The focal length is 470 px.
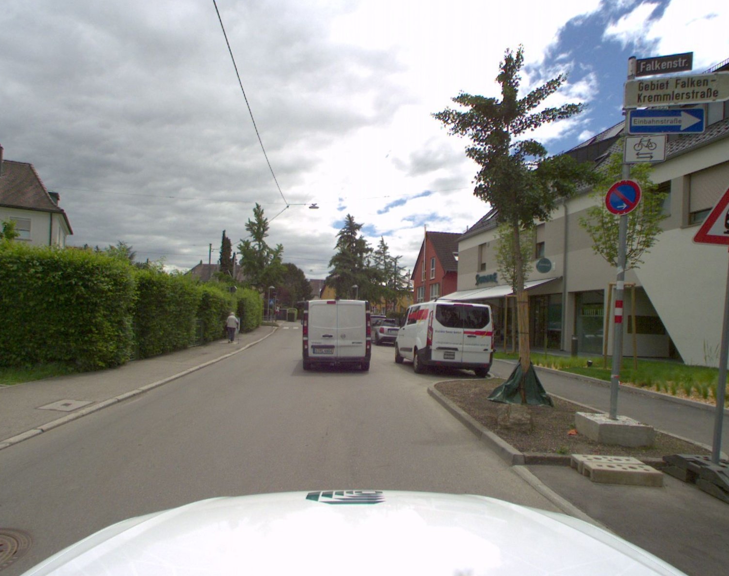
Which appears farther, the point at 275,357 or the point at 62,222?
the point at 62,222

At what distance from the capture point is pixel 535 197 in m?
7.87

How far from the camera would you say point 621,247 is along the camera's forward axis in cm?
1296

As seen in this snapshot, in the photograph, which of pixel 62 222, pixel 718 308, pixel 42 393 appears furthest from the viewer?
pixel 62 222

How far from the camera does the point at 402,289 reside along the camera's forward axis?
209ft

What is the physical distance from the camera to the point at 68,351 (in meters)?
10.0

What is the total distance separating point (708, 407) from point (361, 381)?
6289 millimetres

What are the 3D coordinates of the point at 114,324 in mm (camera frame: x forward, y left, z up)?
(11112, 6153, -884)

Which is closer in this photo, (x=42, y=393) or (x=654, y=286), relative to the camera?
(x=42, y=393)

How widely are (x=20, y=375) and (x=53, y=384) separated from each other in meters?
0.84

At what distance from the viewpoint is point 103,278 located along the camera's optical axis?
10327 mm

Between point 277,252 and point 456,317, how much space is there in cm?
4634

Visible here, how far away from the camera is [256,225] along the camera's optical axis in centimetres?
5387

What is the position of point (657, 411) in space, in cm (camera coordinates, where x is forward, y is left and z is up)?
(794, -479, -203)

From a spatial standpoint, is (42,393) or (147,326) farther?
(147,326)

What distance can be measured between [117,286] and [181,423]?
6.31 meters

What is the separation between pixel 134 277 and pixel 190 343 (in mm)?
9651

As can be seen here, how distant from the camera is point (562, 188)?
8278 mm

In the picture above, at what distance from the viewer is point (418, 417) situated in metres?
6.79

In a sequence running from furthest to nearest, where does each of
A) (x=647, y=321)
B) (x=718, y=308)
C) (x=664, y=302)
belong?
1. (x=647, y=321)
2. (x=664, y=302)
3. (x=718, y=308)

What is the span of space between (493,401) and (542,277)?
1760 centimetres

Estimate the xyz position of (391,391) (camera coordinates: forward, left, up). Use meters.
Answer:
(9.06, -0.49, -1.99)

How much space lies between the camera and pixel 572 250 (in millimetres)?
21716
